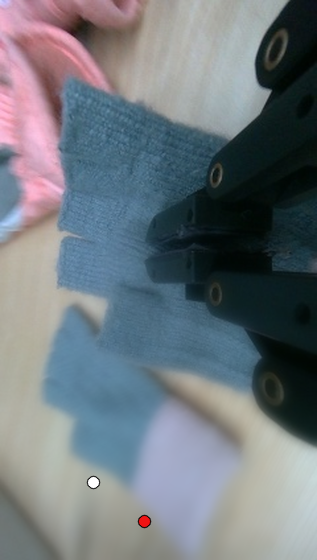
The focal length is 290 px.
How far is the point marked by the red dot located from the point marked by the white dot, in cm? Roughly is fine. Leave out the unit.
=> 5
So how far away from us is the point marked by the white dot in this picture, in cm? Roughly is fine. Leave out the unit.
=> 23
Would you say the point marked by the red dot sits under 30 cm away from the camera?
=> Yes.
